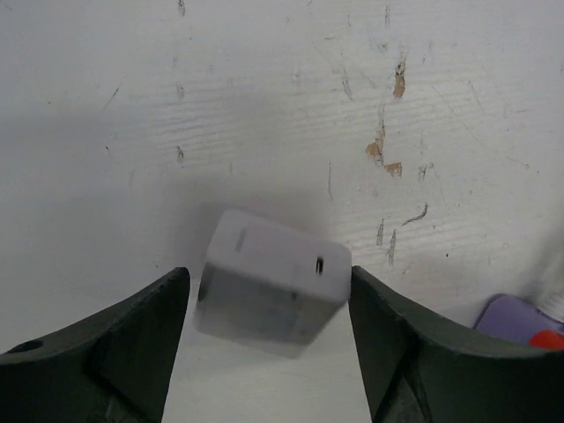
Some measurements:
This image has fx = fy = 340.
<question>Estimate depth: point (60, 342). No need to be exact.</question>
<answer>74 mm</answer>
<question>What's the as-the-crow-flies distance from point (60, 342) to point (174, 358)? No need to be exact.</question>
<answer>58 mm</answer>
<question>From where this photo was taken, how far away is point (323, 62)? No need to be exact.</question>
<answer>155 mm</answer>
<question>Report the depth value at point (501, 77). No need to be exact.</question>
<answer>163 mm</answer>
<question>Compare the depth of point (480, 218) and point (174, 358). Which is farther?</question>
<answer>point (480, 218)</answer>
<question>If you measured straight from point (501, 77) to point (137, 204) with a ruler, what would you get? No need to be exact.</question>
<answer>185 mm</answer>
<question>Is point (139, 162) less than 90 mm out from the lens?</question>
<answer>no</answer>
